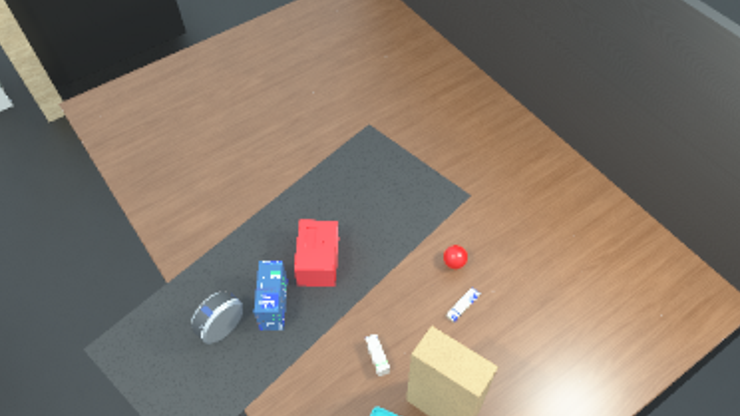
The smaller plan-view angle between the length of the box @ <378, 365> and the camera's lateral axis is 70 degrees.
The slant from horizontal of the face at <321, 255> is 2 degrees.
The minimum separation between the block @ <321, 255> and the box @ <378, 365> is 12 cm.
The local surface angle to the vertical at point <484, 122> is 90 degrees.
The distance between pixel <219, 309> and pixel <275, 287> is 10 cm.
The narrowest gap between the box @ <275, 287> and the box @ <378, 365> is 14 cm.
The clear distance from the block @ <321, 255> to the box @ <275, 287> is 2 cm.
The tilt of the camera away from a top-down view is 35 degrees.
